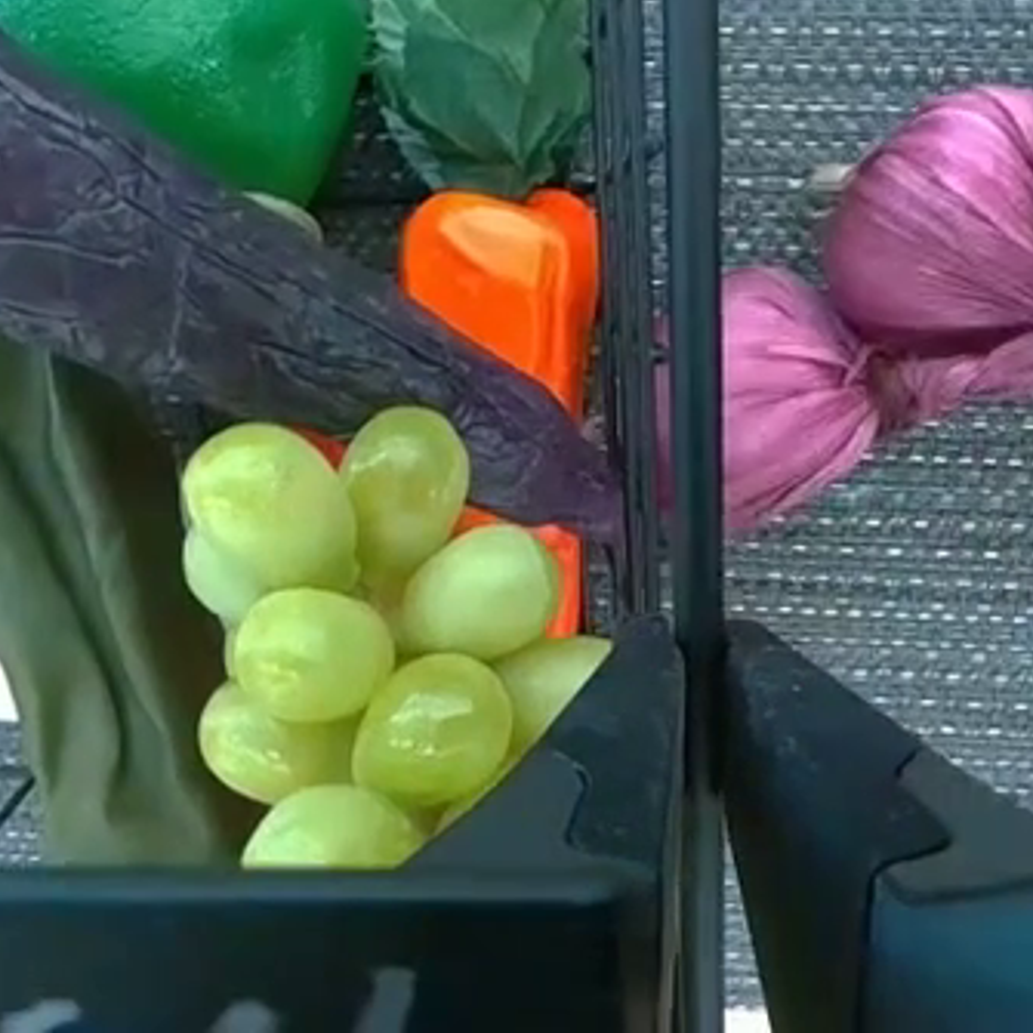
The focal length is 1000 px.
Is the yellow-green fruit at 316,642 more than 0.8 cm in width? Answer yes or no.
yes

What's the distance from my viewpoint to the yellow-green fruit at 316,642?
approximately 12.1 cm

